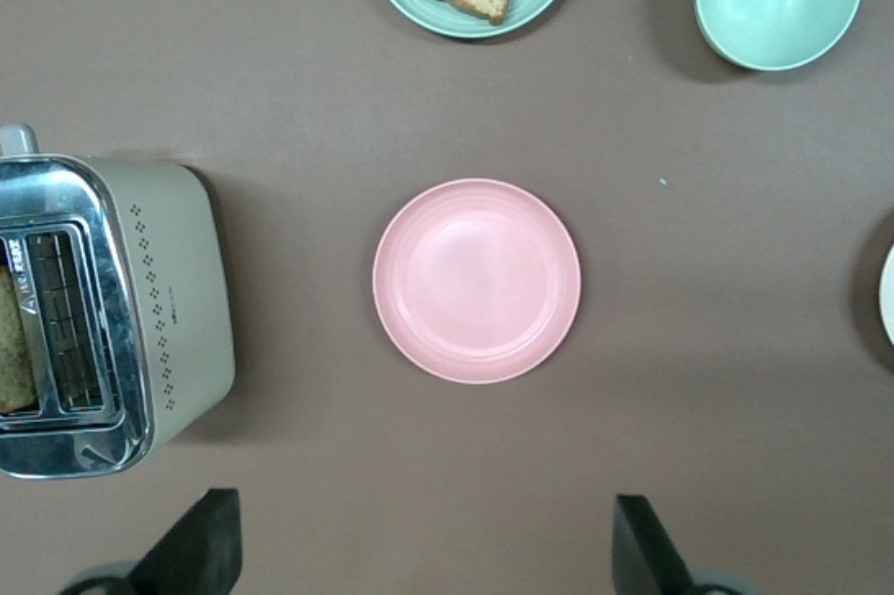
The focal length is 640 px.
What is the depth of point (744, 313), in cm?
61.6
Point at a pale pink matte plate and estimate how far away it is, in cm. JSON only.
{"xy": [474, 278], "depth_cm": 62.6}
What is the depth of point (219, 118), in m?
0.61
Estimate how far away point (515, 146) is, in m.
0.60
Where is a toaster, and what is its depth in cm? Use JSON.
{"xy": [105, 241], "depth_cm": 46.5}
